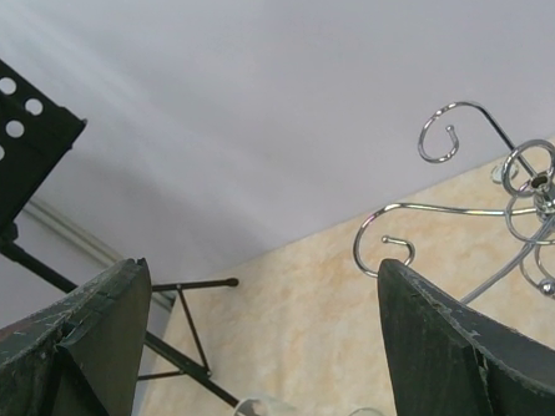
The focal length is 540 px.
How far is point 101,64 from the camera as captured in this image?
79.9 cm

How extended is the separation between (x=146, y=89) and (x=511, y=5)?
0.521 meters

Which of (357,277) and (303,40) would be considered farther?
(357,277)

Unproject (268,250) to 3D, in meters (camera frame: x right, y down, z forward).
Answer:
(-0.017, 0.084, 1.061)

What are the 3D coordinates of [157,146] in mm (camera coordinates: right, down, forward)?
(-202, -105, 907)

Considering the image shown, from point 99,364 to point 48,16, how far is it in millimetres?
770

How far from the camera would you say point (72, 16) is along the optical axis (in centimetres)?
74.7

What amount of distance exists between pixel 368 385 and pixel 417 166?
0.344 m

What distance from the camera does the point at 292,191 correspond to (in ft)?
3.071

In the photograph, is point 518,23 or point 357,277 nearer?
point 518,23

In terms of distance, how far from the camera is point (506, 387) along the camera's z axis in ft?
0.232

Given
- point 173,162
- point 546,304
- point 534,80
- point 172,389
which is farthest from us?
point 172,389

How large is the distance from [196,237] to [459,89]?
1.866 feet

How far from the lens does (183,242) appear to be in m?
1.084

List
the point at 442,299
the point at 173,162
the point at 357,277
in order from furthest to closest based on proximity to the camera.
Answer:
the point at 173,162 → the point at 357,277 → the point at 442,299

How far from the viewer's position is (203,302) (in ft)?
3.642

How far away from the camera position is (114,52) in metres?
0.784

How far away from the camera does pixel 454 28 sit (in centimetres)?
67.8

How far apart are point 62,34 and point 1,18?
9.0cm

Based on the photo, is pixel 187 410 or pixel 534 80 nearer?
pixel 534 80

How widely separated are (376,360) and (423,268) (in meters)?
0.149

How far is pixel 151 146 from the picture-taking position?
90.9cm

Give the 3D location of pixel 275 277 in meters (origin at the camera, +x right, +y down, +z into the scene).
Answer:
(-0.005, 0.127, 1.003)
